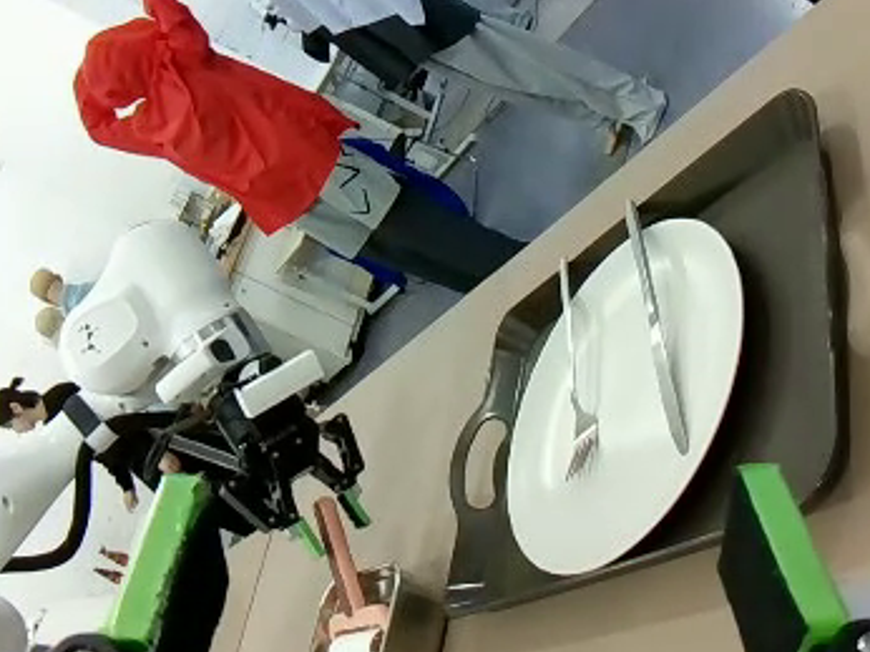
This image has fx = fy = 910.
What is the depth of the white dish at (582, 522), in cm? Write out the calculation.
Real size ≈ 25.3 cm
Opposite edges: (540, 568), (710, 228)
Apparent size = √((710 − 540)² + (568 − 228)²) = 380 px
Depth = focal length × real size ÷ apparent size = 910 × 25.3 ÷ 380 = 60.6 cm
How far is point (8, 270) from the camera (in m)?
4.698
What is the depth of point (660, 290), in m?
0.630
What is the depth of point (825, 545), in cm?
41.3
